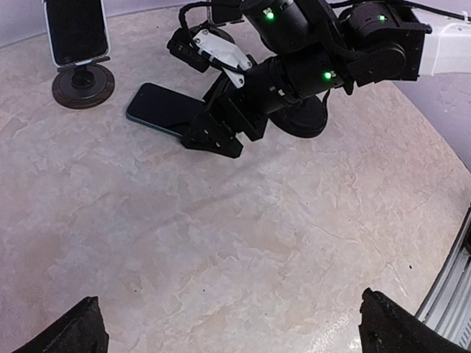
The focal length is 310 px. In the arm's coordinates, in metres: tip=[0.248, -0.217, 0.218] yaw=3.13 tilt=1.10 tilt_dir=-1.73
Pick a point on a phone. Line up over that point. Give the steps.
Phone: pixel (74, 11)
Where the gripper would land: (170, 339)
Offset right in the image: about -0.169 m
Offset up in the image: about 0.320 m
Image right, in the arm's axes = (cos(yaw), sin(yaw)) = (cos(3.13), sin(3.13)) = (-1.000, 0.012)
Image up, in the arm's axes = (-sin(yaw), cos(yaw)) = (-0.012, -1.000)
Move = offset right * image right + offset up * image up = -0.169 * (-1.000, 0.012) + 0.320 * (-0.012, -1.000) = (0.165, -0.322) m
Target = tip + move = (0.248, -0.217) + (0.165, -0.322) = (0.413, -0.539) m
Length of the move = sqrt(0.165^2 + (-0.322)^2) = 0.362 m
Lined up before moving (within 0.02 m)? 0.362 >= 0.02, so no
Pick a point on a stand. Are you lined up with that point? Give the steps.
Stand: pixel (80, 86)
Where the gripper would land: (170, 339)
Offset right in the image: about -0.157 m
Offset up in the image: about 0.300 m
Image right, in the arm's axes = (cos(yaw), sin(yaw)) = (cos(3.13), sin(3.13)) = (-1.000, 0.012)
Image up, in the arm's axes = (-sin(yaw), cos(yaw)) = (-0.012, -1.000)
Move = offset right * image right + offset up * image up = -0.157 * (-1.000, 0.012) + 0.300 * (-0.012, -1.000) = (0.153, -0.302) m
Target = tip + move = (0.248, -0.217) + (0.153, -0.302) = (0.401, -0.519) m
Length of the move = sqrt(0.153^2 + (-0.302)^2) = 0.339 m
Lined up (within 0.02 m)? 0.339 >= 0.02, so no
